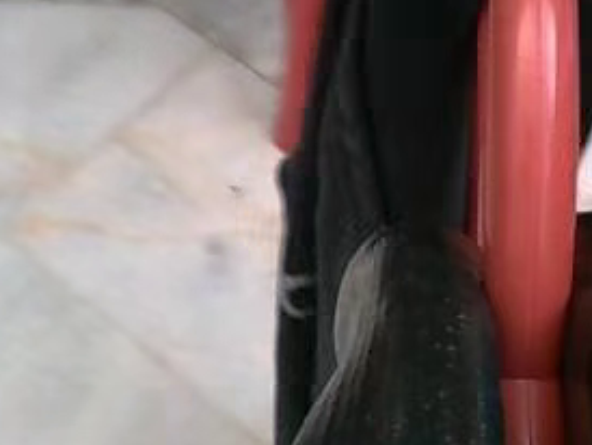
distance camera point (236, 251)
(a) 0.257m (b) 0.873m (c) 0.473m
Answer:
(b) 0.873m
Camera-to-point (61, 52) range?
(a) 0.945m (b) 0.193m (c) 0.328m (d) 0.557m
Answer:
(a) 0.945m
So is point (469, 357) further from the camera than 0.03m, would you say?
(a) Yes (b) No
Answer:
(a) Yes
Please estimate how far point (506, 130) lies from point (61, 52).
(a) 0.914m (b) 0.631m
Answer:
(a) 0.914m
